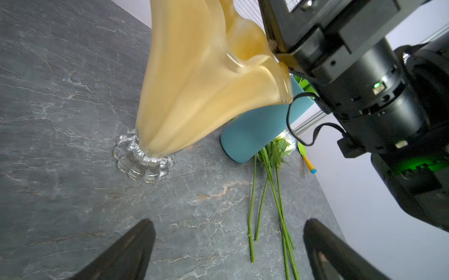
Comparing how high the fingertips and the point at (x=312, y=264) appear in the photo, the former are higher.
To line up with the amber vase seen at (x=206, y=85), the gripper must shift left.
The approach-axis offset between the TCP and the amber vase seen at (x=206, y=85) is 5 cm.
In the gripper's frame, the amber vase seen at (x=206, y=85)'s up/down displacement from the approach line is 7 cm up.
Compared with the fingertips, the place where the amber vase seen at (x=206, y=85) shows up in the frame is higher.
